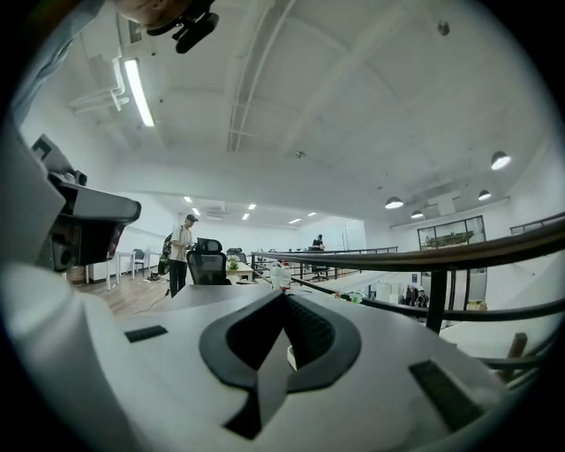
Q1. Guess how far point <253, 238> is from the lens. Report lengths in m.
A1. From the viewpoint of this photo, point <253, 238> is 6.23m away.

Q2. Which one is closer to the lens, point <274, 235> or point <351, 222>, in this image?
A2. Looking at point <274, 235> and point <351, 222>, what sits nearer the lens is point <351, 222>.

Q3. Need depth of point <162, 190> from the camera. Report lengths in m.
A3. The camera depth at point <162, 190> is 2.39m.

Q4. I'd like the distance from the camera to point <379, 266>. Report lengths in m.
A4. The camera is separated from point <379, 266> by 0.50m.

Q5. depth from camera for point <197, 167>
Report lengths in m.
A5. Along the camera's viewing axis, point <197, 167> is 2.69m out.

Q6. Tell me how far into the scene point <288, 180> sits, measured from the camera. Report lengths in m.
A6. The camera sees point <288, 180> at a depth of 3.47m.

